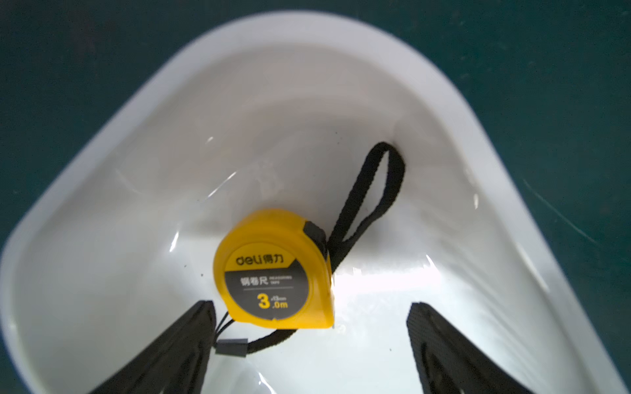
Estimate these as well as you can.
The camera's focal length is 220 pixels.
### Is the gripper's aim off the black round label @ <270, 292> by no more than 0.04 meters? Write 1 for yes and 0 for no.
1

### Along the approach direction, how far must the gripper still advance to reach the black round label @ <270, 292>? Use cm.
0.9 centimeters

